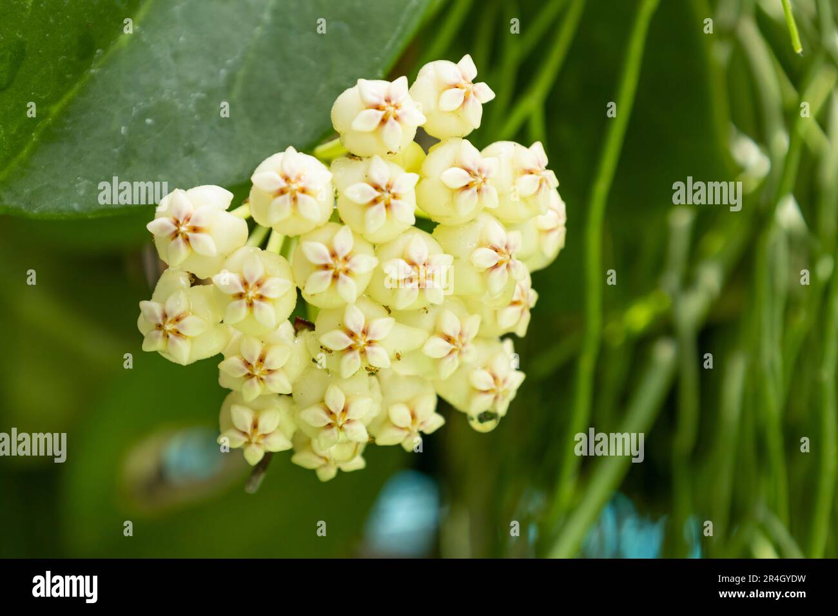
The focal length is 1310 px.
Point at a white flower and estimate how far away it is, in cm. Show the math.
Location: (361, 337)
Edge pixels: (309, 339), (427, 337)
Size in the image = √((427 - 309)² + (339 - 337)²) = 118 px
Real size ≈ 1.8 cm
Depth = focal length × real size / size in the image = 1310 × 1.8 / 118 = 20.0 cm
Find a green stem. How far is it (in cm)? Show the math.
Location: (619, 464)
Edge pixels: (561, 557), (673, 343)
Size in the image = √((673 - 561)² + (557 - 343)²) = 242 px
Real size ≈ 5.0 cm
Depth = focal length × real size / size in the image = 1310 × 5.0 / 242 = 27.1 cm
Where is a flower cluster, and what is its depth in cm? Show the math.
Location: (362, 276)
Edge pixels: (221, 381), (539, 145)
Size in the image = √((539 - 221)² + (381 - 145)²) = 396 px
Real size ≈ 6.3 cm
Depth = focal length × real size / size in the image = 1310 × 6.3 / 396 = 20.8 cm
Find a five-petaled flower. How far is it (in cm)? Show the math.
Location: (197, 229)
Edge pixels: (149, 231), (246, 225)
Size in the image = √((246 - 149)² + (231 - 225)²) = 97 px
Real size ≈ 1.5 cm
Depth = focal length × real size / size in the image = 1310 × 1.5 / 97 = 20.3 cm
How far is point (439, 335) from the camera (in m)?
0.21
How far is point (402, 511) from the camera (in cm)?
39.2
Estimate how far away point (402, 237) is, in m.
0.21
